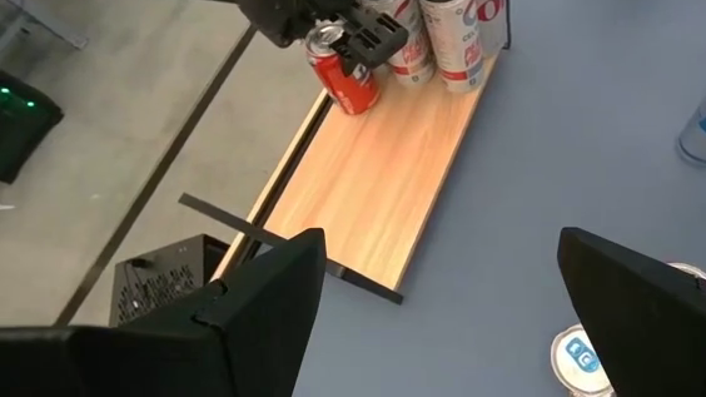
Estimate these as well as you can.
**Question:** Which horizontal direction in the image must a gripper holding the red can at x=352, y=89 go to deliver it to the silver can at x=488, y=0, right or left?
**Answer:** right

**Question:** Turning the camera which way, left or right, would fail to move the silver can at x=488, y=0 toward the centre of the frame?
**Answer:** left

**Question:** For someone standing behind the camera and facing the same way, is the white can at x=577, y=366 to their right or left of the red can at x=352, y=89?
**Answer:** right

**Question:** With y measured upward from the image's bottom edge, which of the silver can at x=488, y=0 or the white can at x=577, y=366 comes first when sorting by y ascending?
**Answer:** the white can

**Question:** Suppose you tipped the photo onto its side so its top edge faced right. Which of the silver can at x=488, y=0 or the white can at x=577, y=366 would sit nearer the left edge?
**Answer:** the white can

